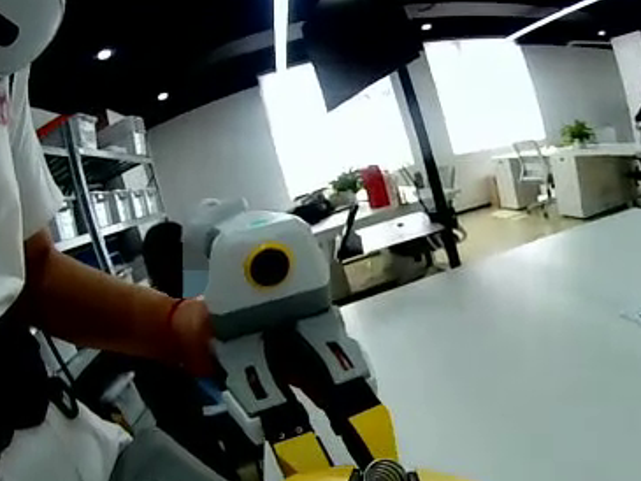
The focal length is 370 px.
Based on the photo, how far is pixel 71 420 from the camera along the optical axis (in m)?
0.208

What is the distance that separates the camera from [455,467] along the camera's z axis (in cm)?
30.6

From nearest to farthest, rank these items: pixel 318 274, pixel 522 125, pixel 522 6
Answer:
pixel 318 274, pixel 522 6, pixel 522 125

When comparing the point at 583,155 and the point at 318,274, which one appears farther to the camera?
the point at 583,155

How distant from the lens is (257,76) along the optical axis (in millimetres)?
4143

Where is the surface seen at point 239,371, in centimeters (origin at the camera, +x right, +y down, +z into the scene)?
(-4.6, 7.1, 19.4)

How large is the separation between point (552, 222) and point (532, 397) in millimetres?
3853

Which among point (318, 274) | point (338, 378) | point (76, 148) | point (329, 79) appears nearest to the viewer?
point (338, 378)

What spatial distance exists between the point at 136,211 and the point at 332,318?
9.280 feet

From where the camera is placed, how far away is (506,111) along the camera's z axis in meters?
4.393

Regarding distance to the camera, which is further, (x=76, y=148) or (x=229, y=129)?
(x=229, y=129)

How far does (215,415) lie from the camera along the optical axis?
0.893 metres

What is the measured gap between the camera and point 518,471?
26.8cm

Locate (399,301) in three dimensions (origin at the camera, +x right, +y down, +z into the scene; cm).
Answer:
(16.9, 12.9, 77.9)

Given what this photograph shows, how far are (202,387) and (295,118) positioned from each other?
3.732 m

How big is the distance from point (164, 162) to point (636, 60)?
670.4cm

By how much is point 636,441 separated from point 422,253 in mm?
2378

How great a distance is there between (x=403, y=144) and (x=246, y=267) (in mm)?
4425

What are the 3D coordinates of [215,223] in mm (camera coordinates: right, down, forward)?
(-65, -11, 225)

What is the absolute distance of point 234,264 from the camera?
19.9cm

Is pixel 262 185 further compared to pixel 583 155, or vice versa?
pixel 262 185

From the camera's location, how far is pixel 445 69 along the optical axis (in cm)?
430.0

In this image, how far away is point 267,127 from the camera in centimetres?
422.9
